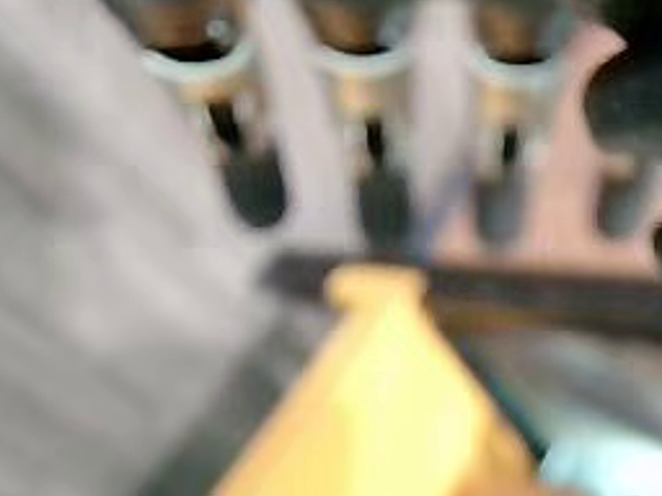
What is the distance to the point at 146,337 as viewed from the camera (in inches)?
25.22

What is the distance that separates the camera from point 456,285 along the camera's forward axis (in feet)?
1.693

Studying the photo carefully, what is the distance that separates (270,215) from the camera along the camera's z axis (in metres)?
0.162

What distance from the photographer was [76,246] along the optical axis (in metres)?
0.615

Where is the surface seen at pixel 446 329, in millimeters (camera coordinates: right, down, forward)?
(85, 59, 566)

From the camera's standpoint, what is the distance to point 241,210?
0.160 m

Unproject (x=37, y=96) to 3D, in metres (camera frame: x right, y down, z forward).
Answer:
(-0.203, -0.101, 0.605)

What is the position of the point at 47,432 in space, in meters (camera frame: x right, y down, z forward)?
(-0.211, 0.140, 0.597)

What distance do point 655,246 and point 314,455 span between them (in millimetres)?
446

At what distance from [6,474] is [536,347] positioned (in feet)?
1.292

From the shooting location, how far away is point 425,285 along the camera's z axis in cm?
53.4

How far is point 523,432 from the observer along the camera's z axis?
1.912ft

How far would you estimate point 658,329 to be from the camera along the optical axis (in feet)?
1.321

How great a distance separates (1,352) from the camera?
584 millimetres
